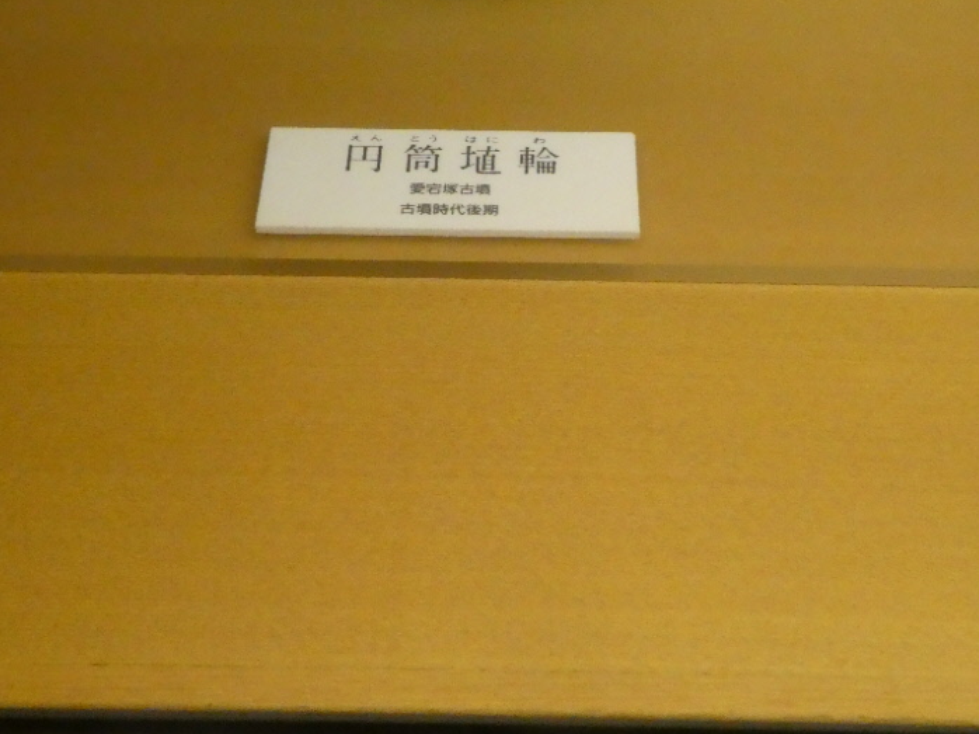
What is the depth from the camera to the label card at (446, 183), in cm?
58.6
